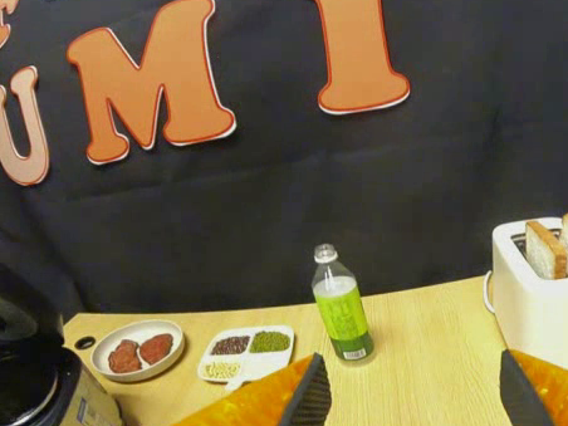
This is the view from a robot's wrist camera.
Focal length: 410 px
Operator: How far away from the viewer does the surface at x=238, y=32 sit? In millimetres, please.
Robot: ~662 millimetres.
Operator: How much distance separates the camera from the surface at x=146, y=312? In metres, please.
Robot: ~0.937 metres.
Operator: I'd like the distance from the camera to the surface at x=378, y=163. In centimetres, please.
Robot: ~69.6 centimetres.
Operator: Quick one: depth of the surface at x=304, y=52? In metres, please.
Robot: ~0.653 metres.
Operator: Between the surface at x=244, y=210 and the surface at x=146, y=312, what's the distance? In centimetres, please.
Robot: ~42.4 centimetres.
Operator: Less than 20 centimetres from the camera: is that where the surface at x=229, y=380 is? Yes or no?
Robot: No.
